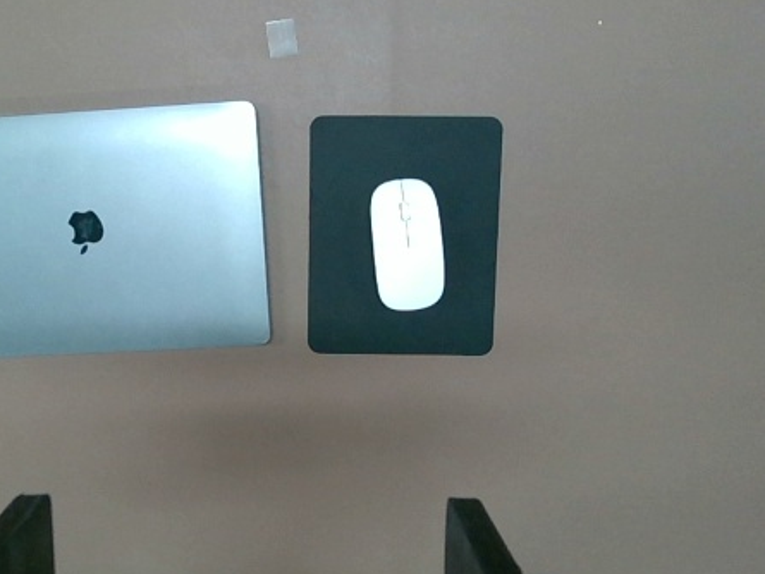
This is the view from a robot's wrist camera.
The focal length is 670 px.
Do you know how wide the mouse is? Report lengths in cm. Digits only.
5.9
What would the mouse measure tip to tip? Report lengths in cm. Digits only.
11.5
